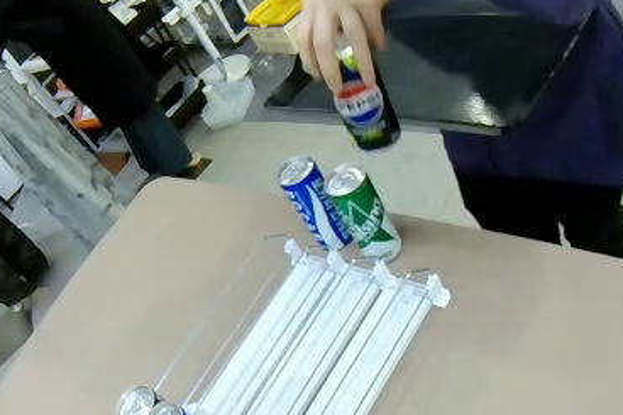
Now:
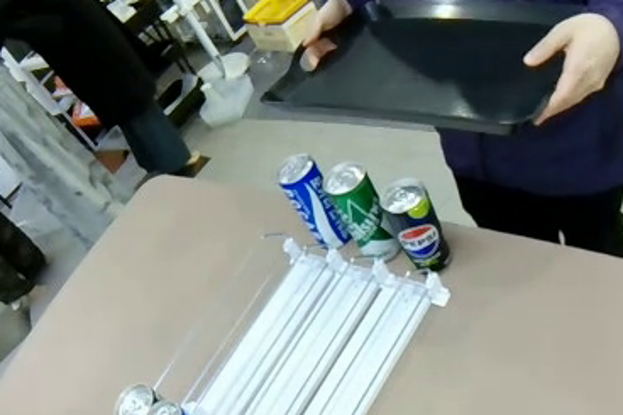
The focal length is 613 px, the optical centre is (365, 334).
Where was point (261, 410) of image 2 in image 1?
[262, 412]
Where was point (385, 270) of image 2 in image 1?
[386, 271]
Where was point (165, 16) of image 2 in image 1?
[166, 18]
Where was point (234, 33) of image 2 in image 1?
[235, 35]
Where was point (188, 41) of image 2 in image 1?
[190, 43]
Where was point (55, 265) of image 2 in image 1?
[56, 266]
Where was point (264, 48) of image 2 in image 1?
[266, 50]
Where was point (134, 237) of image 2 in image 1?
[135, 239]
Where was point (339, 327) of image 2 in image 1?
[340, 329]
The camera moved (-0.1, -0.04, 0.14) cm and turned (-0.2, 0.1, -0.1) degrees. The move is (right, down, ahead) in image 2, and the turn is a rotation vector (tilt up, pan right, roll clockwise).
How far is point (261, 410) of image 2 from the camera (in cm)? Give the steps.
Match in image 1: (262, 412)
Lens distortion: small
With the camera's turn undone = (262, 412) rotated by (0.2, -0.1, 0.1) degrees = (261, 410)
Disparity in x = 261 - 261 = 0 px, too small to triangulate
Estimated depth ≈ 70.2 cm
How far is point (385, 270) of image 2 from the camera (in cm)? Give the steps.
Match in image 1: (386, 271)
Lens distortion: small
With the camera's turn undone = (386, 271) rotated by (0.2, -0.1, 0.1) degrees = (385, 269)
Disparity in y = 269 - 270 = -1 px, too small to triangulate
Estimated depth ≈ 72.2 cm
